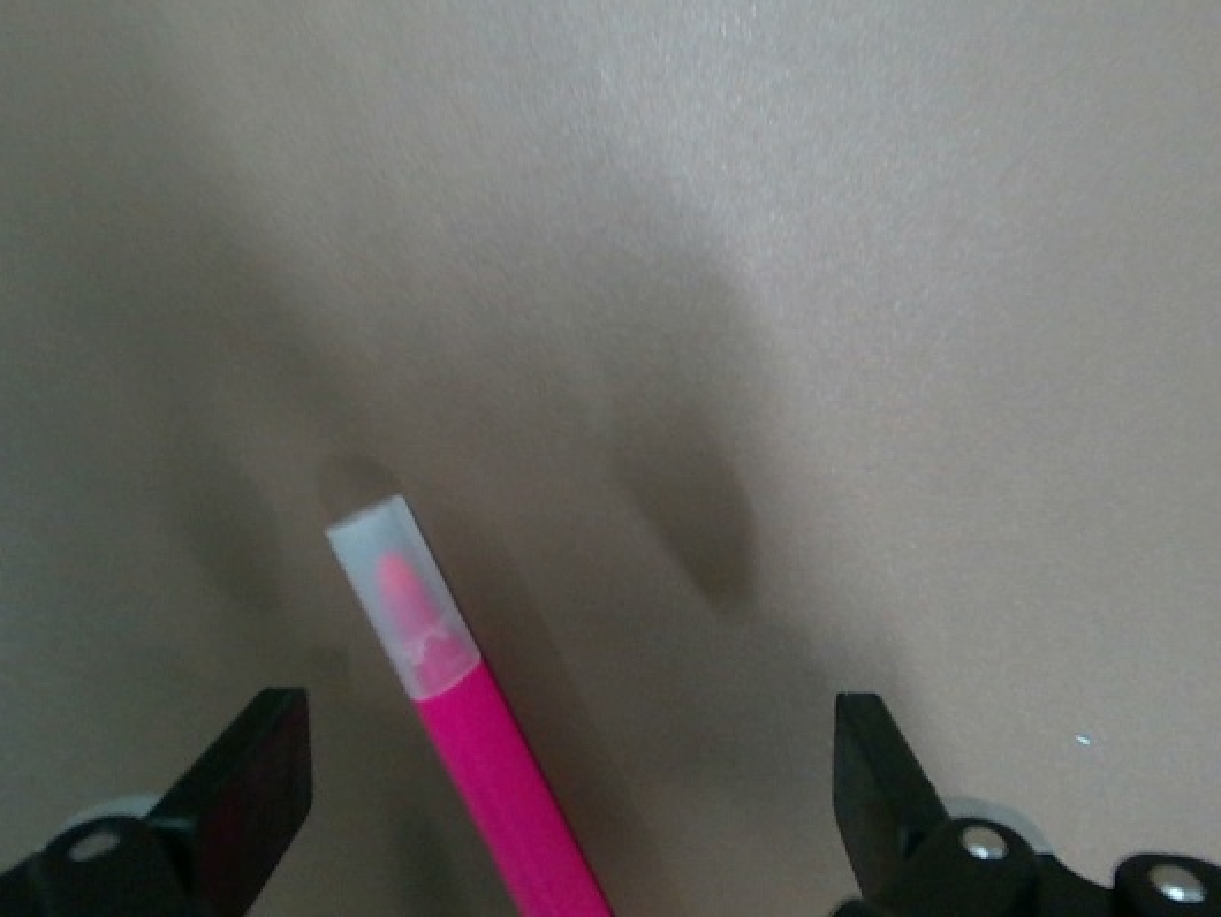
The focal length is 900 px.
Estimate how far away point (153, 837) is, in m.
0.106
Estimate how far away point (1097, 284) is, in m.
0.163
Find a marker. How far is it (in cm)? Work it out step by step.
Pixel: (484, 736)
Edge pixels: (432, 740), (506, 703)
Size in the image = sqrt((506 - 432)^2 + (740 - 703)^2) = 83 px
Real size ≈ 1.6 cm
Distance from the camera = focal length * real size / size in the image = 900 * 1.6 / 83 = 17.3 cm
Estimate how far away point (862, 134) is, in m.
0.161
